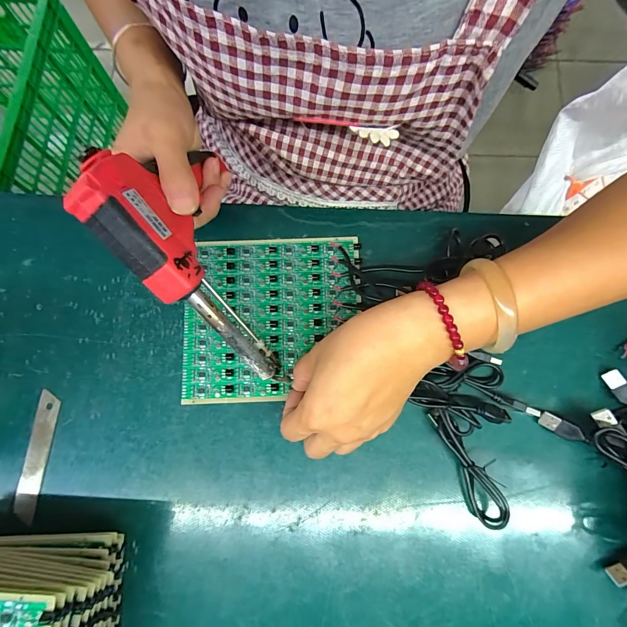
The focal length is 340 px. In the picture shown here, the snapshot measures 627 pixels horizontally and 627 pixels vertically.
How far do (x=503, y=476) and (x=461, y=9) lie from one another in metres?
0.31

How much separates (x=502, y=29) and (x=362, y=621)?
1.286 ft

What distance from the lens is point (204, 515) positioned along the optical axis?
0.26 metres

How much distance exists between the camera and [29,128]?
2.538 feet

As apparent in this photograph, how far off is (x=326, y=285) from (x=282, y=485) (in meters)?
0.17

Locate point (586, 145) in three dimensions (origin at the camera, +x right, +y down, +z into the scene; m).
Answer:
(0.359, -0.219, 0.442)

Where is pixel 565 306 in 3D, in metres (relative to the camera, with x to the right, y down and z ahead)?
(0.148, -0.004, 0.194)

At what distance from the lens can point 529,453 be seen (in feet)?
0.88

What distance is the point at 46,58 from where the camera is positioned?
80.4 cm

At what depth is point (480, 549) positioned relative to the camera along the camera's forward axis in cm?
25.5

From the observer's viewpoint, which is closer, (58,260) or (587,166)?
(58,260)

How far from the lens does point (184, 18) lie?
0.20 meters

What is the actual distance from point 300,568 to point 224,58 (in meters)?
0.35

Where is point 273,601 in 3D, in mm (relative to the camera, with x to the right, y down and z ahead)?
(-30, 219, 249)

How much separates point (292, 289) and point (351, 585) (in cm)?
23.9

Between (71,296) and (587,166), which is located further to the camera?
(587,166)

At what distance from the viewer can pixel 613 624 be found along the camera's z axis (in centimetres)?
24.4

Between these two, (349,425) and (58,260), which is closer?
(349,425)

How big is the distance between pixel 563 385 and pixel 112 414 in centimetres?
38.0

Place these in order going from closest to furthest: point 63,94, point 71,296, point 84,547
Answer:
1. point 84,547
2. point 71,296
3. point 63,94

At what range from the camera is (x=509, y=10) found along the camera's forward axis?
0.17m

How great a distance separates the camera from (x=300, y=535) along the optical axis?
0.851ft

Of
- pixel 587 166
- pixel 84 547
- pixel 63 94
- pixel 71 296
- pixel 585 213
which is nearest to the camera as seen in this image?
pixel 585 213
